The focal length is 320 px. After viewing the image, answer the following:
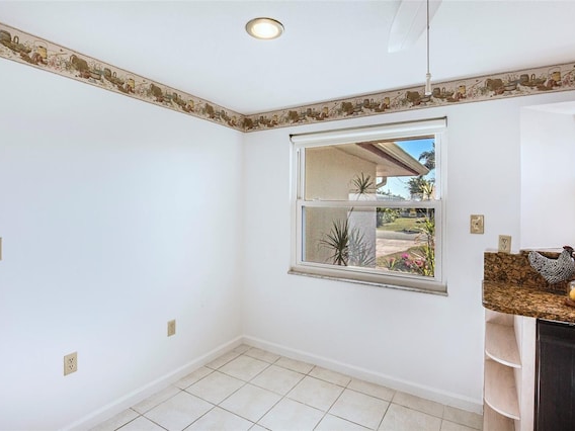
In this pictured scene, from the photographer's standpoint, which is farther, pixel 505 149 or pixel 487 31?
pixel 505 149

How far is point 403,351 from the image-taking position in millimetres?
2373

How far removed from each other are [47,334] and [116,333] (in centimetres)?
42

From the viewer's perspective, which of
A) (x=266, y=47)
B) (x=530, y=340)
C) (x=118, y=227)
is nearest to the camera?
(x=530, y=340)

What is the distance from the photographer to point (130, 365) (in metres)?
2.23

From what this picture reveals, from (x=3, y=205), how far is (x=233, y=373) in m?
1.96

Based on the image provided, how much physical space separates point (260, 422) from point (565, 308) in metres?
1.82

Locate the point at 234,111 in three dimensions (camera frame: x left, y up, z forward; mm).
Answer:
(503, 990, 3038)

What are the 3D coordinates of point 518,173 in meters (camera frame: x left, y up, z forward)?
(-1.48, 0.27, 1.98)

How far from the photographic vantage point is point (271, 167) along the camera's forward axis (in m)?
3.03

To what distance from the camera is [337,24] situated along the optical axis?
1534 mm

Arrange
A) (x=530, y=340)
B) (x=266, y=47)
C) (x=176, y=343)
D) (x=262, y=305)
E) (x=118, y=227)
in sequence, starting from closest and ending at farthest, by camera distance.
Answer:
(x=530, y=340), (x=266, y=47), (x=118, y=227), (x=176, y=343), (x=262, y=305)

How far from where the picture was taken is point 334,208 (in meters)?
2.84

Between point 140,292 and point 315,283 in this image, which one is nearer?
point 140,292

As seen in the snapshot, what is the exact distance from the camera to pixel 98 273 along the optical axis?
80.3 inches

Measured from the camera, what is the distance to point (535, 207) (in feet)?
6.64

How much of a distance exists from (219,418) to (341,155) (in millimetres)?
2210

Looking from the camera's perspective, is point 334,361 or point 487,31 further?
point 334,361

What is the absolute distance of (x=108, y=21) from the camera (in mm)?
1575

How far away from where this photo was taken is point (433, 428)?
196 centimetres

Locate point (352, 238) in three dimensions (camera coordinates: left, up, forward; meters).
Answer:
(-0.57, -0.20, 2.75)

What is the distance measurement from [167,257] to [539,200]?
2649 mm

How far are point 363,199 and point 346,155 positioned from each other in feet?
1.42
